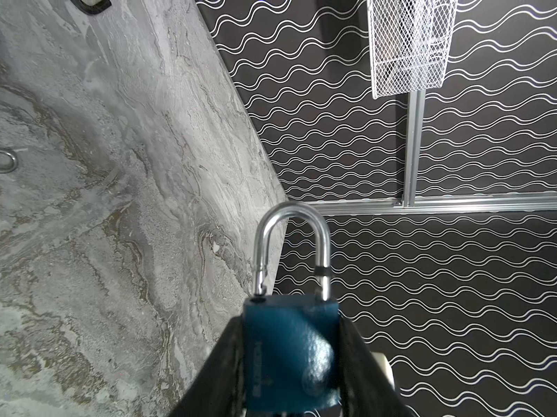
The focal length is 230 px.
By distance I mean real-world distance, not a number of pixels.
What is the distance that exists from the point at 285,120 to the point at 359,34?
0.830 ft

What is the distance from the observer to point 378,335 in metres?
0.576

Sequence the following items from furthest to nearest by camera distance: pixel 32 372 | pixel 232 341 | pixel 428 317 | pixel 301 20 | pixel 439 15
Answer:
pixel 428 317
pixel 301 20
pixel 439 15
pixel 32 372
pixel 232 341

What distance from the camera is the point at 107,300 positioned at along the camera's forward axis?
0.294 metres

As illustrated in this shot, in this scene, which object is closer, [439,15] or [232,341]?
[232,341]

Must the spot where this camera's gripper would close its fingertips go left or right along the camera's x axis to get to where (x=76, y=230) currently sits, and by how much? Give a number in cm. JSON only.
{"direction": "left", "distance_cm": 22.0}

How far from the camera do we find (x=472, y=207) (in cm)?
65.8

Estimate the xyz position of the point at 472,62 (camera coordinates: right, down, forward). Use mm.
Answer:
(380, -267, 419)

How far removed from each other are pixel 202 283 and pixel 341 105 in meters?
0.483

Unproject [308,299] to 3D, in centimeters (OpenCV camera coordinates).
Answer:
(1.2, 3.3, 9.2)

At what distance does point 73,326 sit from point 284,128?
55.0 cm

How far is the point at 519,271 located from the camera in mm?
534

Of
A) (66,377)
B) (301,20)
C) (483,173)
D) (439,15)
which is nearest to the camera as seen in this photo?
(66,377)

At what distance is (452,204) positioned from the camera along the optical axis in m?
0.680

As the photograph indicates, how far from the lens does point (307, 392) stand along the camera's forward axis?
6.1cm

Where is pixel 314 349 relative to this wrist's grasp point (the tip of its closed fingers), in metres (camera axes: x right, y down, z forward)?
(0.008, 0.000, -0.014)

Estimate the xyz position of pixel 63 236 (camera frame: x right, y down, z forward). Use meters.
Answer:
(-0.219, 0.026, 0.256)

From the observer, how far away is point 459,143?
0.551 meters

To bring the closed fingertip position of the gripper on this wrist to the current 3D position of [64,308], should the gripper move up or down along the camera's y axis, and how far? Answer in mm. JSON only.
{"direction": "down", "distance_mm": 49}

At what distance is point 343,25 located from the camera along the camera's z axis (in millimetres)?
434

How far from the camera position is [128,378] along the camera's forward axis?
1.043 ft

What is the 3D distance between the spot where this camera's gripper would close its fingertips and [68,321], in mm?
282

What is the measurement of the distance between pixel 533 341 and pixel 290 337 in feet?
2.206

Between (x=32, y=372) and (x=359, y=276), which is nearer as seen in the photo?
(x=32, y=372)

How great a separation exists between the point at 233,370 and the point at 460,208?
2.702 feet

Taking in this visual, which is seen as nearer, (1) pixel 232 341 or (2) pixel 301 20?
(1) pixel 232 341

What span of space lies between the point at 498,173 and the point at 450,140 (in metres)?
0.179
